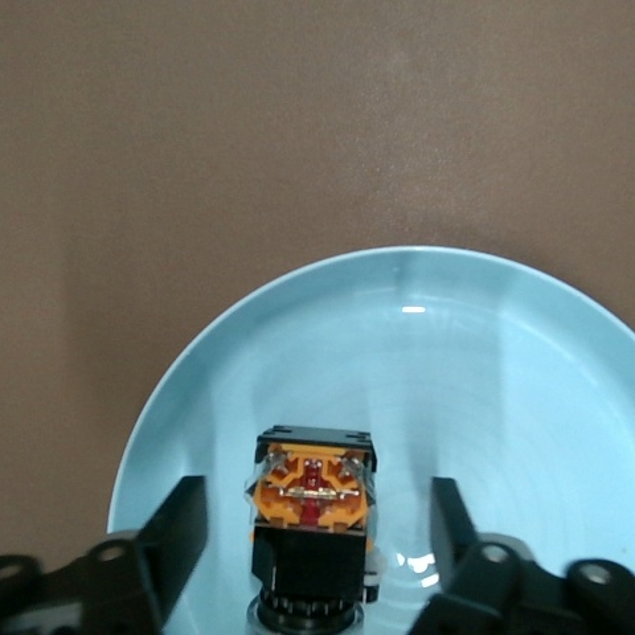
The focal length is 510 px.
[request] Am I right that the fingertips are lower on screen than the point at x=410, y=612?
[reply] no
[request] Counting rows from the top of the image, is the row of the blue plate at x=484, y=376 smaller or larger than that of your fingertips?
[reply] smaller
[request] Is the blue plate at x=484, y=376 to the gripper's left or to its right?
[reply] right
